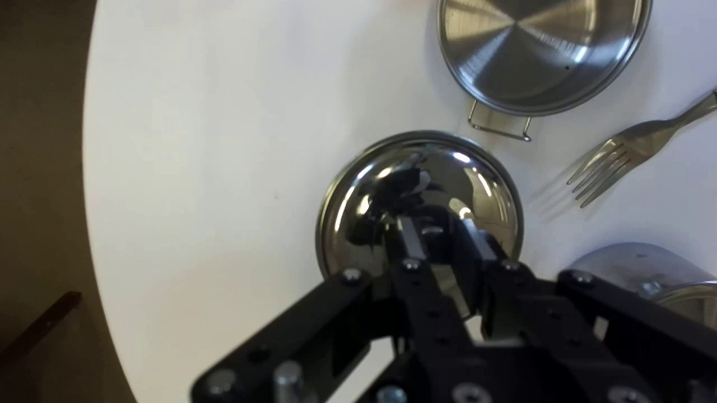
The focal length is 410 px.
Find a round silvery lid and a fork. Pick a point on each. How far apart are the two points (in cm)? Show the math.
Round silvery lid: at (437, 159), depth ≈ 18.6 cm
Fork: at (639, 143), depth ≈ 24.3 cm
Offset in the image plane ≈ 13.1 cm
Depth offset = 24.3 − 18.6 = 5.7 cm
Total distance = √(offset in the image plane² + depth offset²) = √(13.1² + 5.7²) = 14.3 cm
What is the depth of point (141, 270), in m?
0.29
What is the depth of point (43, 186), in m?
1.02
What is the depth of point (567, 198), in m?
0.26
